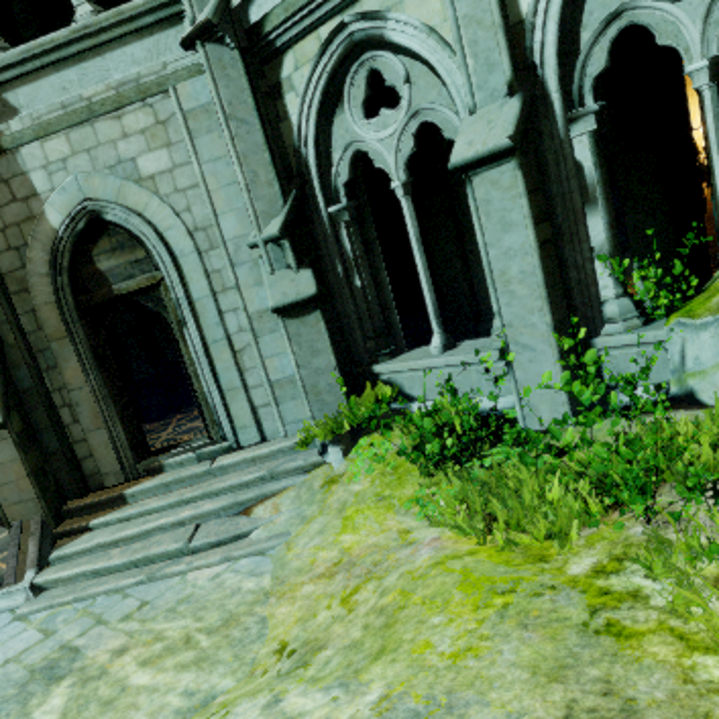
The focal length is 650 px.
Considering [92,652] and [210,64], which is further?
[210,64]

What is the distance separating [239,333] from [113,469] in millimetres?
2878

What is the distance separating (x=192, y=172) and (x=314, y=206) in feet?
5.70

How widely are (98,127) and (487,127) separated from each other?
5207 millimetres

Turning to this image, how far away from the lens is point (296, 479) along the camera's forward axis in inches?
338

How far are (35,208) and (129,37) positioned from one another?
2569 millimetres

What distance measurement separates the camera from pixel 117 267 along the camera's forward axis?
363 inches

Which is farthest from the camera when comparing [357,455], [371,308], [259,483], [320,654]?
[371,308]

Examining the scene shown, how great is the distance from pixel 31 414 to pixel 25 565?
7.50ft

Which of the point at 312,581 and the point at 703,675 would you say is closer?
the point at 703,675

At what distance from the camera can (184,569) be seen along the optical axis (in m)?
7.45

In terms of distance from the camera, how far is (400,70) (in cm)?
799

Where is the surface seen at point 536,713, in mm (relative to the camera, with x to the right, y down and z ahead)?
(851, 1740, 3142)

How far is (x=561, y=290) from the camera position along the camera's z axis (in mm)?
7333

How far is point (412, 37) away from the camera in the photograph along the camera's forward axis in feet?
25.1

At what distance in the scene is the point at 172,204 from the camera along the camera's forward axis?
9.07 meters

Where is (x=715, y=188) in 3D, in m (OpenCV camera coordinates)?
(3.07, -1.44, 6.55)

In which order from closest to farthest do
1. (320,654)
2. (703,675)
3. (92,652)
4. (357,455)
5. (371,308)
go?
(703,675) → (320,654) → (92,652) → (357,455) → (371,308)

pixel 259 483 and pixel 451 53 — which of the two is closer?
pixel 451 53

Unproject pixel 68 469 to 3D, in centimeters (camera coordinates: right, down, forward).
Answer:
(-450, 169, 937)

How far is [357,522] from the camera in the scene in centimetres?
696

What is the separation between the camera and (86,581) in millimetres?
7824

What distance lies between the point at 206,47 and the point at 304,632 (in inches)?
278
